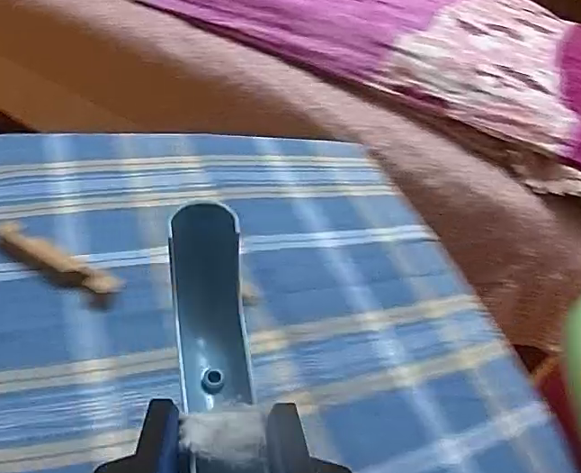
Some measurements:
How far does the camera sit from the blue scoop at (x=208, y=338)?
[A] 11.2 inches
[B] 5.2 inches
B

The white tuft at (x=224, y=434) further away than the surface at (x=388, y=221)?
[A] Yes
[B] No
B

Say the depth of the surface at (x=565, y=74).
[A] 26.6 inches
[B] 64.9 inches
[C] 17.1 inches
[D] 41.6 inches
D

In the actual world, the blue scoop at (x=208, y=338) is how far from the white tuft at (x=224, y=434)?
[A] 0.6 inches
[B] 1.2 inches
B

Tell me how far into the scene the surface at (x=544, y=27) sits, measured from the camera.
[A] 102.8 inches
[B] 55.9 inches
B

